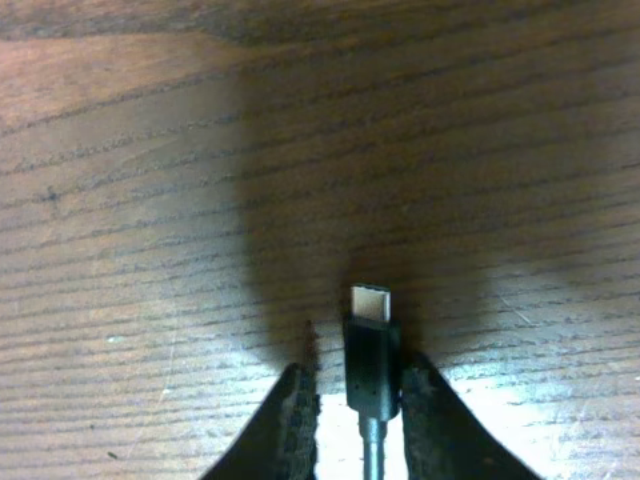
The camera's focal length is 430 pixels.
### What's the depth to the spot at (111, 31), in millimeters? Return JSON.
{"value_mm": 82}

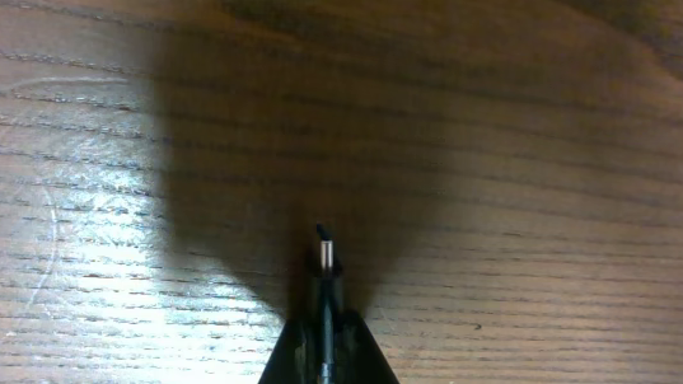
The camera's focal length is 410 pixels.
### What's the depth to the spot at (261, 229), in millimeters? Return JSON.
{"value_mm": 84}

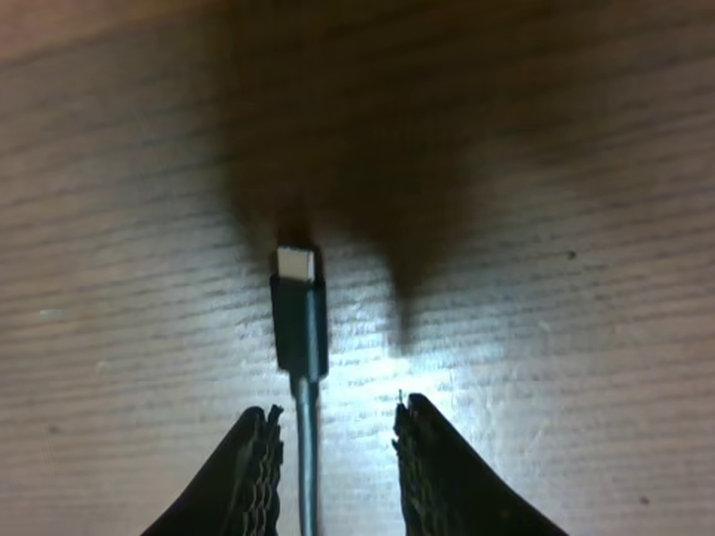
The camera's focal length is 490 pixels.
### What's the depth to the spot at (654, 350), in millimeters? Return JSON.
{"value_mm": 107}

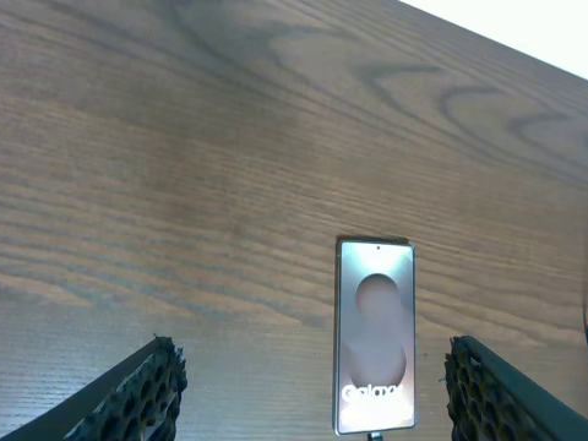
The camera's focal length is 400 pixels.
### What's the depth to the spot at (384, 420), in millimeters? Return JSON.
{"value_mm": 338}

